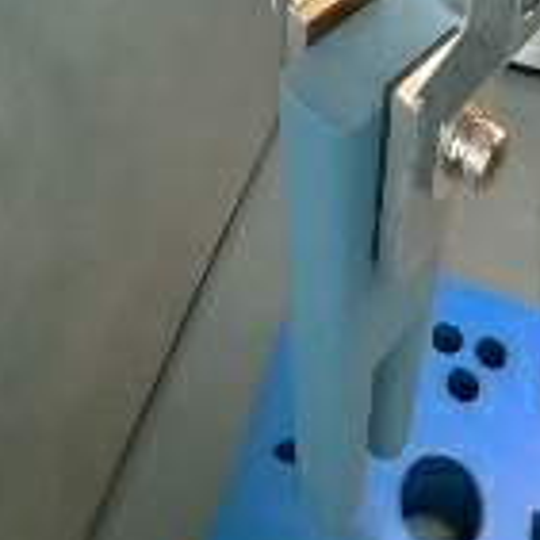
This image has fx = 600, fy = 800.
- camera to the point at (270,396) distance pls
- approximately 33.1 centimetres
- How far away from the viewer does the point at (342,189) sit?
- approximately 12.3 centimetres
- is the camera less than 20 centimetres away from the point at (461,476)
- no
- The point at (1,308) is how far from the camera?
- approximately 33.6 centimetres
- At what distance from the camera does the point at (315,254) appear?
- approximately 14.2 centimetres
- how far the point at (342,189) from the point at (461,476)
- approximately 22.3 centimetres
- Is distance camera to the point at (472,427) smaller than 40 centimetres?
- yes
